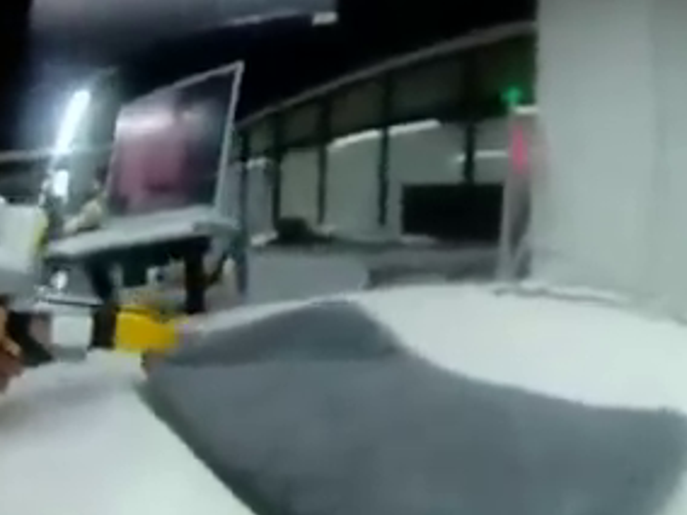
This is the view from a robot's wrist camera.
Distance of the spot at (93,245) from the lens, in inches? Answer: 23.2 in
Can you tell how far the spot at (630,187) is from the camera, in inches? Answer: 101.1 in
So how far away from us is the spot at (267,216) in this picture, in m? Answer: 5.622 m
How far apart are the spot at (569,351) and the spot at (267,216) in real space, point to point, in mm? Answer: 5259 mm
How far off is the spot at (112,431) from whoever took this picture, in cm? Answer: 31.8 cm
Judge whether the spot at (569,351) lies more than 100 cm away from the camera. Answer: No
